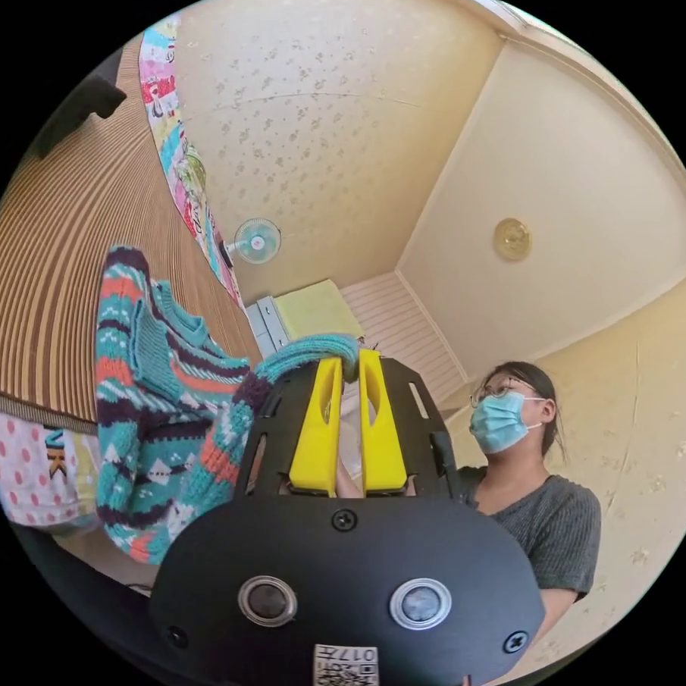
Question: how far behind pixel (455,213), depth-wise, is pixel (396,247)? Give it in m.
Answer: 1.14 m

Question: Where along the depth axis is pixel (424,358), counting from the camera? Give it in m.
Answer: 3.78 m

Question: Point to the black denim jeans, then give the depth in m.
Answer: I'd need a view that shows the black denim jeans, and this one doesn't.

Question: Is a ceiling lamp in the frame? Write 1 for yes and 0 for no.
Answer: 1

